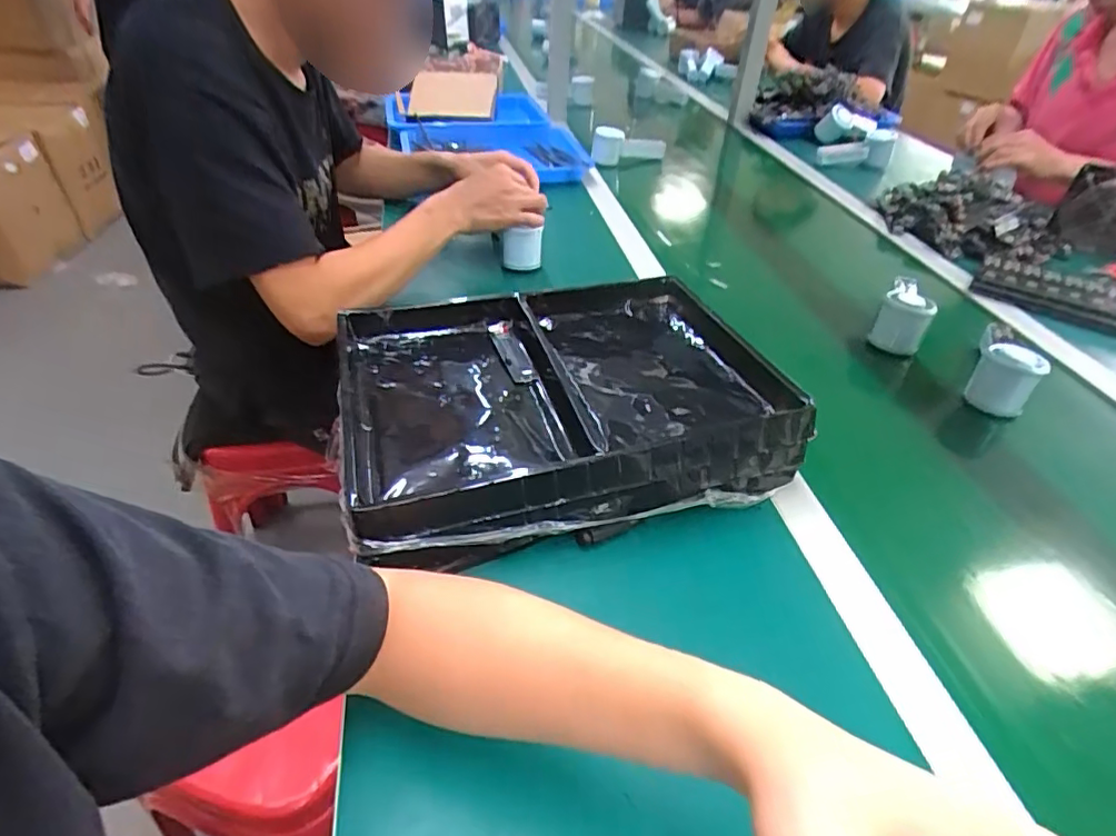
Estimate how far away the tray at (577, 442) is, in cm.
57.1
